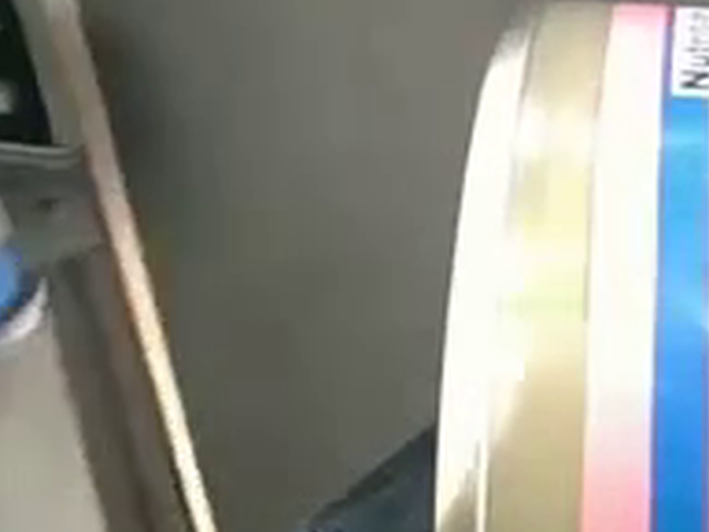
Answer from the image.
**Question:** Between point (142, 419) and point (492, 382), what's closest to the camera? Use a full sentence.
**Answer:** Between point (142, 419) and point (492, 382), the one that comes first in depth is point (492, 382).

**Question:** Which lies at a shorter distance from the camera: point (470, 423) or point (426, 97)? Use a full sentence.
**Answer:** Looking at point (470, 423) and point (426, 97), what sits nearer the lens is point (470, 423).

**Question:** Checking: how far is point (703, 90) from my camera right now? I need it in cm. Use a full sentence.
**Answer:** As far as I can tell, point (703, 90) is 9cm from the camera.

**Question:** From the camera, how far is point (422, 500)? I need it in cm. Use a full sentence.
**Answer:** The scene depth at point (422, 500) is 8cm.

**Question:** Looking at this photo, what's the depth of point (94, 241)? I need it in cm. Use a full sentence.
**Answer:** The range from the camera to point (94, 241) is 31cm.

**Question:** Calculate the distance from point (426, 97) to point (142, 419). I need it in cm. Use a full sentence.
**Answer:** distance from point (426, 97) to point (142, 419) is roughly 10cm

